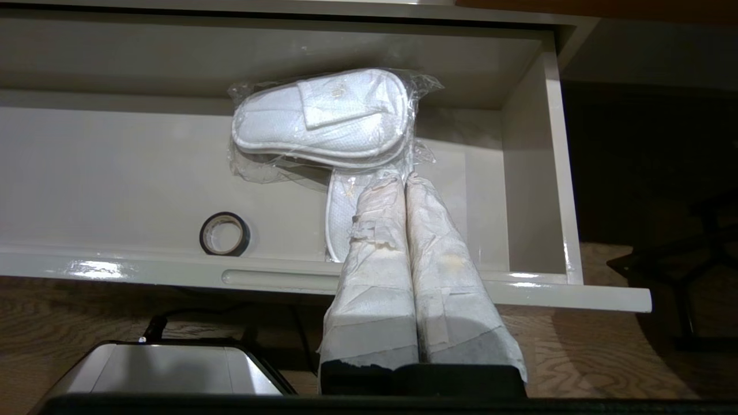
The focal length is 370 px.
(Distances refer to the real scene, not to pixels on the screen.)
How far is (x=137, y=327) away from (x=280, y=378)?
45.3cm

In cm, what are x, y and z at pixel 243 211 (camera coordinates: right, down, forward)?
(-17.8, 0.4, 51.6)

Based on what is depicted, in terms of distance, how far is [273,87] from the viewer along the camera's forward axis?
51.5 cm

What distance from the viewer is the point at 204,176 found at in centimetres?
53.0

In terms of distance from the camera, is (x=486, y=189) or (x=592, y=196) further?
(x=592, y=196)

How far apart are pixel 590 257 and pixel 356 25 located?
0.797 metres

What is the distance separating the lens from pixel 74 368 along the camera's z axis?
59.0cm

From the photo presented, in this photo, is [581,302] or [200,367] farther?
[200,367]

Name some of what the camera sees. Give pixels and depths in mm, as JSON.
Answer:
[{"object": "slippers", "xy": [320, 118], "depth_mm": 457}]

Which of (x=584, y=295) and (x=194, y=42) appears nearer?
(x=584, y=295)

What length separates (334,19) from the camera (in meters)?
0.403

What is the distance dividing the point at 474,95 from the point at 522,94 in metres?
0.070

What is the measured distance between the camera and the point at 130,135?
55.0cm

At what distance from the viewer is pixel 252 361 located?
0.592m

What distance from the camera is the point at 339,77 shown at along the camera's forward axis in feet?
1.518

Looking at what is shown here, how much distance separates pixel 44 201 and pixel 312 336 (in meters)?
0.543

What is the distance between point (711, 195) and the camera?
95.1 cm

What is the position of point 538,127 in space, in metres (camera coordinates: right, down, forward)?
(0.187, -0.090, 0.417)
